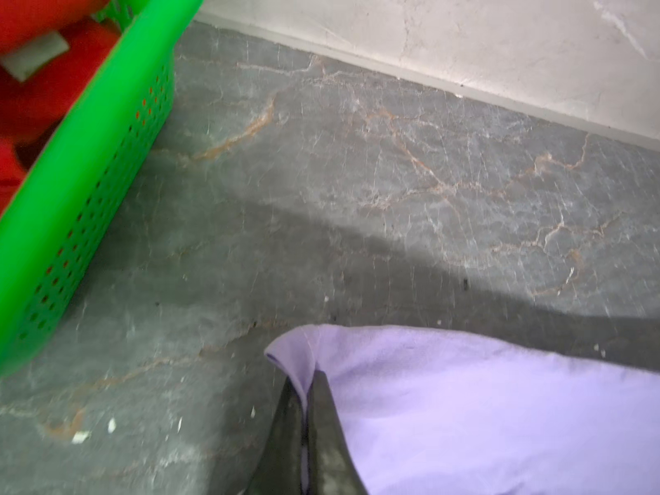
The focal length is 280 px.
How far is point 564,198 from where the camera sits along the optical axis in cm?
28.5

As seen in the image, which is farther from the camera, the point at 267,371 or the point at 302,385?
the point at 267,371

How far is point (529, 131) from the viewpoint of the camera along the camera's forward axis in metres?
0.295

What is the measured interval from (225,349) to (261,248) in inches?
2.46

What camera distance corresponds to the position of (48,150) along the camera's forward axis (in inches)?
2.97

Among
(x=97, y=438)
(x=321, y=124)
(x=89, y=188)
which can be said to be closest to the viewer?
(x=89, y=188)

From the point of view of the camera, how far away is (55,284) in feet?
0.379

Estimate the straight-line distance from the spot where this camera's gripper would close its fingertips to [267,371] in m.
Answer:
0.082

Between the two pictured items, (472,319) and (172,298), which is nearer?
(172,298)

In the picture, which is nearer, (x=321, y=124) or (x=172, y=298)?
(x=172, y=298)

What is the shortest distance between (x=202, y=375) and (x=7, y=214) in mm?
118

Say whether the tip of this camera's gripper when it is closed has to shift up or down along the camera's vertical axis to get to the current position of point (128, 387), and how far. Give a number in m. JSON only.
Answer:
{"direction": "down", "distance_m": 0.024}

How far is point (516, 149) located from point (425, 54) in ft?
0.409

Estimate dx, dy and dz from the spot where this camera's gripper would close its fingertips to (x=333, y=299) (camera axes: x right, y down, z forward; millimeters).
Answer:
(11, -15, 96)

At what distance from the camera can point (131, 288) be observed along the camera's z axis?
0.155 meters

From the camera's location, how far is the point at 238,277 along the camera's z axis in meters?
0.175

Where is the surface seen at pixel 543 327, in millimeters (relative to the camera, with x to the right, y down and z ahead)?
(170, 59, 240)

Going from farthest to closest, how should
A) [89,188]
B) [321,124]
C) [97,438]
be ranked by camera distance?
[321,124] > [97,438] > [89,188]

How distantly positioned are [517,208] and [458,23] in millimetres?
170

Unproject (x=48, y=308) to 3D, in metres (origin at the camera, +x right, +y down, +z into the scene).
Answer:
(-0.129, 0.026, 0.117)

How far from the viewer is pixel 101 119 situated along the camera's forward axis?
0.083 meters

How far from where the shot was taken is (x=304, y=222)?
19.7 cm

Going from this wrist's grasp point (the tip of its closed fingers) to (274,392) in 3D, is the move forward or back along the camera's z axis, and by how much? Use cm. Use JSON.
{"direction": "forward", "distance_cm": 7.2}

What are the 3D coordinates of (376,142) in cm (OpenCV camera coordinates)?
(3.8, -8.2, 23.4)

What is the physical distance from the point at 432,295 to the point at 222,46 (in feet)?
0.806

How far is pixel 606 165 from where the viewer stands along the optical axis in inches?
12.55
